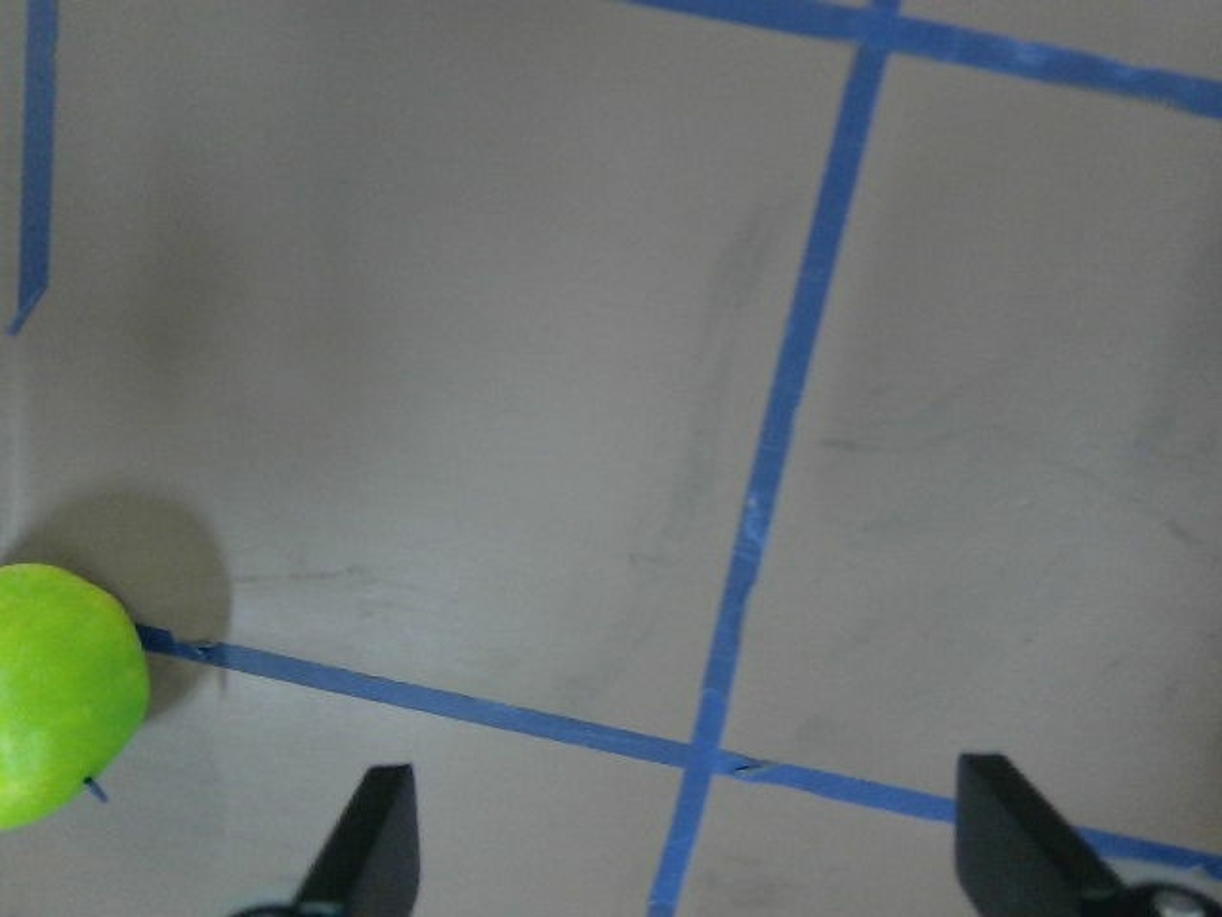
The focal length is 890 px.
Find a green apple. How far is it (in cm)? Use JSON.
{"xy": [73, 669], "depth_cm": 27.5}
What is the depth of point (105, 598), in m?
0.298
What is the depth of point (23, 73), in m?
0.268
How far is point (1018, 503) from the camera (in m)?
0.277
